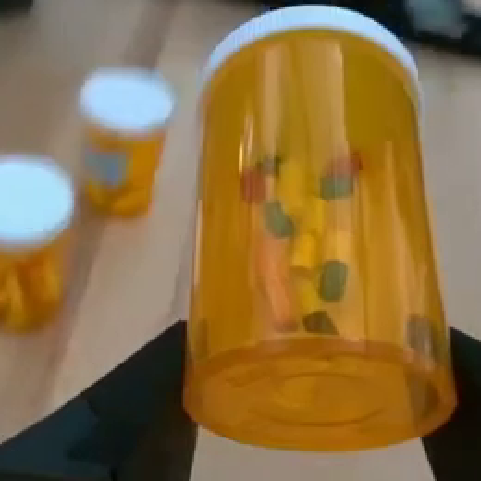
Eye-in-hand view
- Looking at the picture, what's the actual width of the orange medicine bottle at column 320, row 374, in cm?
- The orange medicine bottle at column 320, row 374: about 3.6 centimetres.
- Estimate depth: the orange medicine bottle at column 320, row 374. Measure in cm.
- 7.8 centimetres or so.
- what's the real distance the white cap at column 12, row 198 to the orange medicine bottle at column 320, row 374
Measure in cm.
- 18.3 centimetres or so.
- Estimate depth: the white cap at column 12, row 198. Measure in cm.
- Somewhere near 22.9 centimetres.
